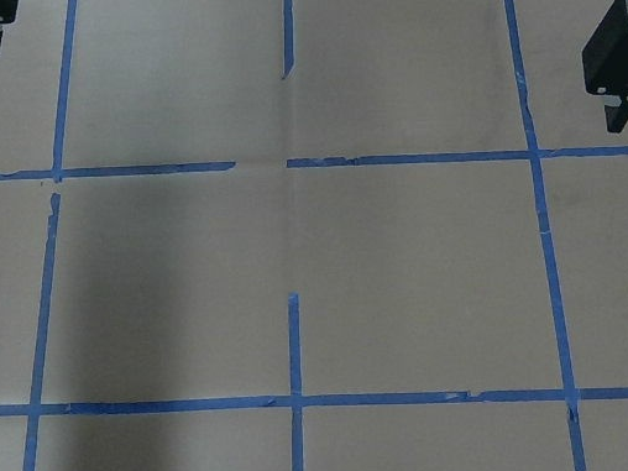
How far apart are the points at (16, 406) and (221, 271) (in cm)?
22.6
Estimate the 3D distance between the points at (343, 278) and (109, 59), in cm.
35.4
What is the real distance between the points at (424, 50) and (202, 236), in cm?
31.4
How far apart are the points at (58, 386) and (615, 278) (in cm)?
53.3
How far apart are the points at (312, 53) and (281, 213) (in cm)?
19.1
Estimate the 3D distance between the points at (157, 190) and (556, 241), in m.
0.397
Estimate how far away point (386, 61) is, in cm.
93.4
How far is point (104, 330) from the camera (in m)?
0.826
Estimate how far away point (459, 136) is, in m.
0.886
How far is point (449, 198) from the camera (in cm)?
86.2
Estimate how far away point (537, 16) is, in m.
0.940
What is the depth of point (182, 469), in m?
0.768
